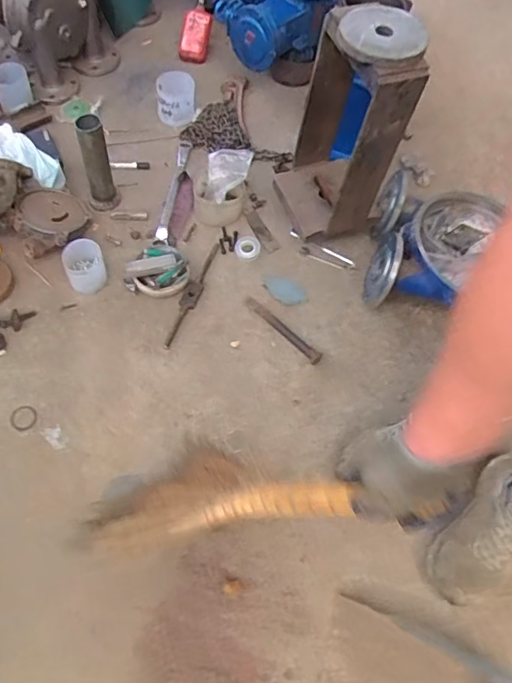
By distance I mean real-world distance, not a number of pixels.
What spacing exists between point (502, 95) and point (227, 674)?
1.65 m

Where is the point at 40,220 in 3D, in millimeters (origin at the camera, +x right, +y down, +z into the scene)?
(-481, -270, 1114)

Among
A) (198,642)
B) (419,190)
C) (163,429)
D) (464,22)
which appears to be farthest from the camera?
(464,22)

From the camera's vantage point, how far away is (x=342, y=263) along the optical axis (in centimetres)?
123.1

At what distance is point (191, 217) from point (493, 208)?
701 millimetres

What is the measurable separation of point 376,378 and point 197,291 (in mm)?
429

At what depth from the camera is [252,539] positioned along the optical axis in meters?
0.94

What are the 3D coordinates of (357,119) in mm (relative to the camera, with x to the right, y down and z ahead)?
(225, -499, 1169)

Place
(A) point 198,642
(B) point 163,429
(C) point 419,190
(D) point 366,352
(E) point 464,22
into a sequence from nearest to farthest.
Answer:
(A) point 198,642 < (B) point 163,429 < (D) point 366,352 < (C) point 419,190 < (E) point 464,22

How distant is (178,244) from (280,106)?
0.53m

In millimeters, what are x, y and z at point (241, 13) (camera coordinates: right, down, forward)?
(-37, -808, 1250)

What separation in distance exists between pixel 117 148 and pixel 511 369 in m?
1.19

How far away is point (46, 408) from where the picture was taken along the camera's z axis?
1.01m

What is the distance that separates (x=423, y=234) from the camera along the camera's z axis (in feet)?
3.83

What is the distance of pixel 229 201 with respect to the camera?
3.967 feet

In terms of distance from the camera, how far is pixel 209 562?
911mm

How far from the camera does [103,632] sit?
2.820ft

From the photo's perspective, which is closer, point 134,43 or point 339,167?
point 339,167

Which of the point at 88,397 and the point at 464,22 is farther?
the point at 464,22

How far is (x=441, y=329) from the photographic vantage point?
1.19 meters

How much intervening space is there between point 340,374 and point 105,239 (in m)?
0.62

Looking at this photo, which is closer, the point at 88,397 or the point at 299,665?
the point at 299,665

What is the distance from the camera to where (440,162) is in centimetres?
140.7
